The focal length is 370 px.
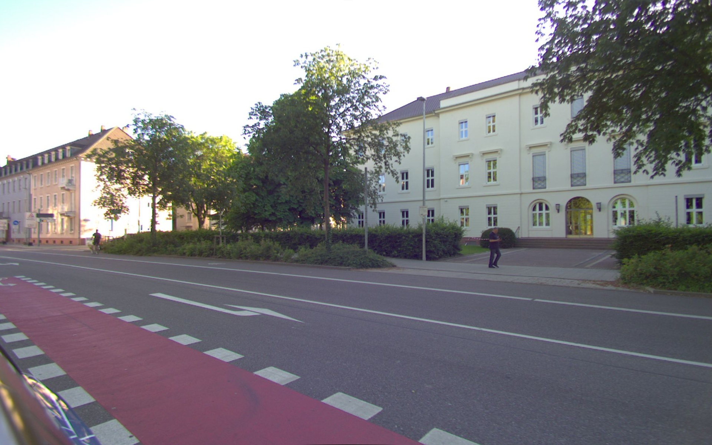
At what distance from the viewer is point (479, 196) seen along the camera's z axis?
111 feet

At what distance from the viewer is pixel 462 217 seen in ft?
115

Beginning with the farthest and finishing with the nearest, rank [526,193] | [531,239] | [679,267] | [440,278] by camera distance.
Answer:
1. [526,193]
2. [531,239]
3. [440,278]
4. [679,267]

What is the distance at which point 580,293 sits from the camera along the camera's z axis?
9030 millimetres

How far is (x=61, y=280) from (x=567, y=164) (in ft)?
106

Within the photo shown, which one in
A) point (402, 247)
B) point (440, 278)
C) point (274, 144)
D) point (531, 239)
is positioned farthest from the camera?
point (531, 239)

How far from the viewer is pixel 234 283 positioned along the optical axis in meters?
10.7

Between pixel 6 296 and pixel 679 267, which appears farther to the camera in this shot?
pixel 679 267

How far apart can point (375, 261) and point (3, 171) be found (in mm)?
83980

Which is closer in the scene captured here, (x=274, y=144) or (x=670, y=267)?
(x=670, y=267)

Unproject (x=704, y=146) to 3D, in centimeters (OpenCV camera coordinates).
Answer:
(1047, -215, 1095)

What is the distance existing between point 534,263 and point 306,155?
12.1 m

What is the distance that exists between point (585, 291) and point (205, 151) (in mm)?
45191

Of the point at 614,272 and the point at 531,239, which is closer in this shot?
the point at 614,272

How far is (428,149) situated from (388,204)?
23.5 ft

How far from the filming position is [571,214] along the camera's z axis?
1250 inches

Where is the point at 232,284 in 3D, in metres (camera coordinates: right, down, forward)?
(-3.36, 1.76, 10.51)

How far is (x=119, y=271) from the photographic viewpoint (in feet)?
48.0

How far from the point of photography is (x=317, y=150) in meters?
18.5

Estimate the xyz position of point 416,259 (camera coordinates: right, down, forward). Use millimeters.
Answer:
(3629, 2046, 20376)

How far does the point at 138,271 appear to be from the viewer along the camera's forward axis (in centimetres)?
1498

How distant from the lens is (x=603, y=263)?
17190 mm

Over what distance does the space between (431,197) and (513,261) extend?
1884cm
